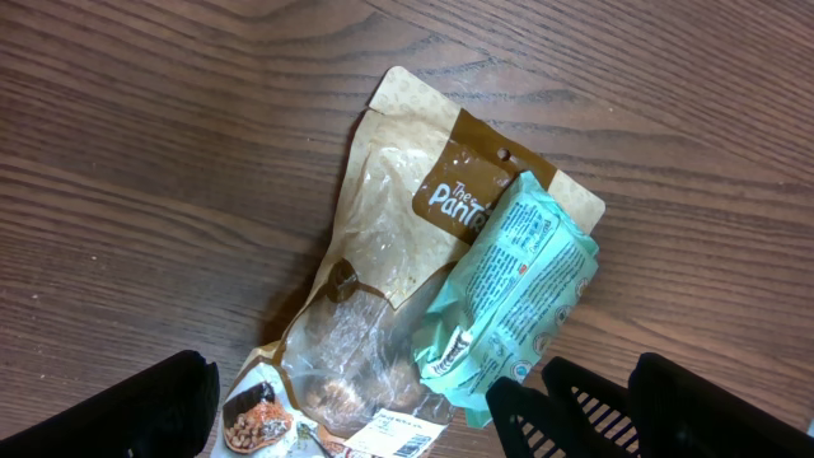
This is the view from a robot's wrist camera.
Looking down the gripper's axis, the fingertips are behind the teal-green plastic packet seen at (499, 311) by 10.3 cm.
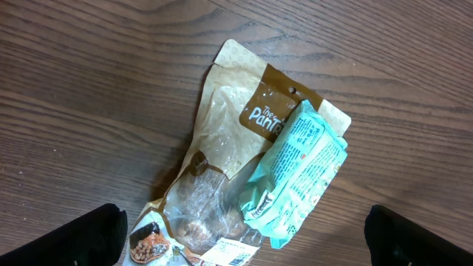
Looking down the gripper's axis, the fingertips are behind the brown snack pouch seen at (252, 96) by 13.6 cm.
